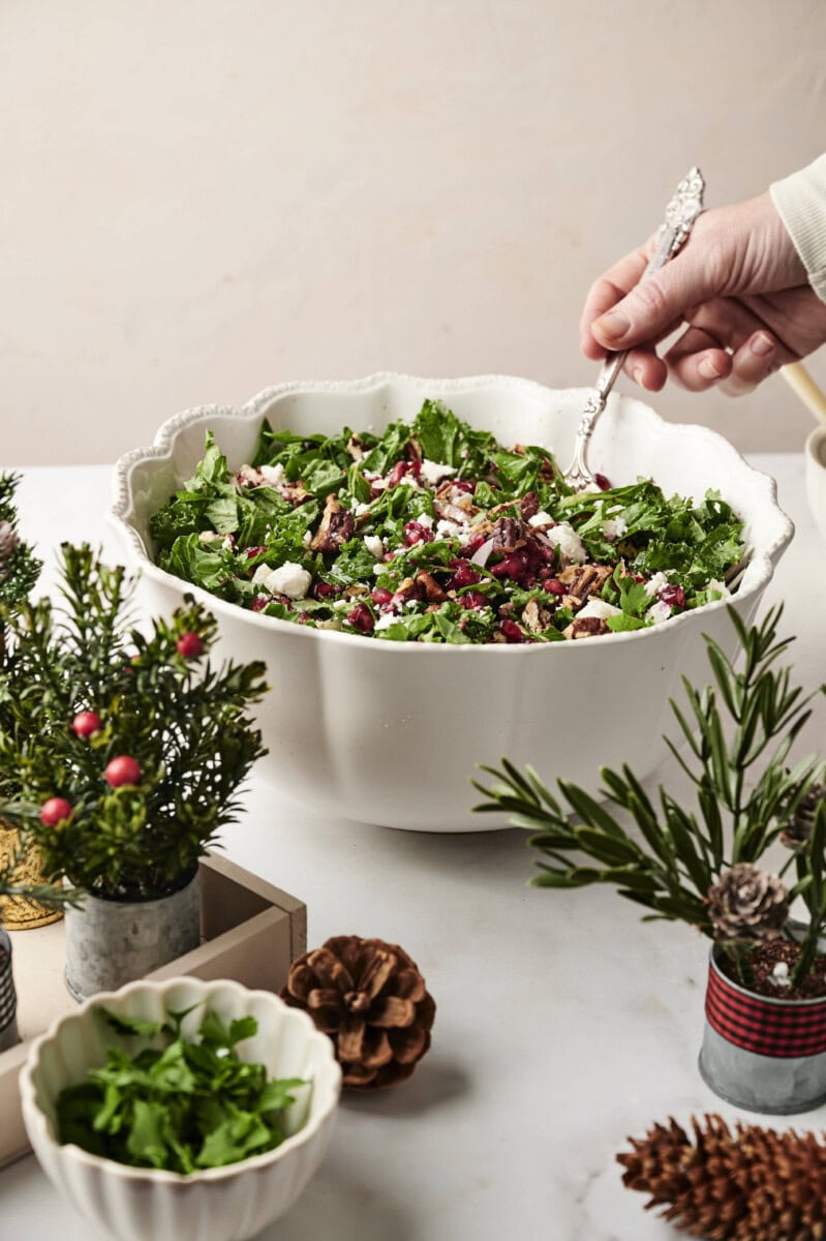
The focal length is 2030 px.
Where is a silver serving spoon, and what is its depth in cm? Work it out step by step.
Location: (614, 364)
Edge pixels: (570, 483), (699, 170)
Span in pixels = √((699 − 570)² + (483 − 170)²) = 339 px
Physical span ≈ 17.3 cm
Distance = focal length × physical span / span in pixels = 2030 × 17.3 / 339 = 103.6 cm
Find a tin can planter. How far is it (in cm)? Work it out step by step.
Location: (128, 938)
Edge pixels: (66, 966), (199, 907)
Span in pixels = √((199 − 66)² + (966 − 907)²) = 145 px
Physical span ≈ 4.9 cm
Distance = focal length × physical span / span in pixels = 2030 × 4.9 / 145 = 68.6 cm
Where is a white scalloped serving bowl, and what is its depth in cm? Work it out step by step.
Location: (457, 693)
Edge pixels: (149, 603), (755, 608)
Span in pixels = √((755 − 149)² + (608 − 603)²) = 606 px
Physical span ≈ 22.7 cm
Distance = focal length × physical span / span in pixels = 2030 × 22.7 / 606 = 76.0 cm
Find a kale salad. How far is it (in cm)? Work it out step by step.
Location: (438, 539)
Edge pixels: (155, 514), (740, 558)
Span in pixels = √((740 − 155)² + (558 − 514)²) = 587 px
Physical span ≈ 25.1 cm
Distance = focal length × physical span / span in pixels = 2030 × 25.1 / 587 = 86.8 cm
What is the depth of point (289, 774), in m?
0.784
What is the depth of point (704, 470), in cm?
93.2
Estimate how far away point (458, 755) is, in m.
0.753
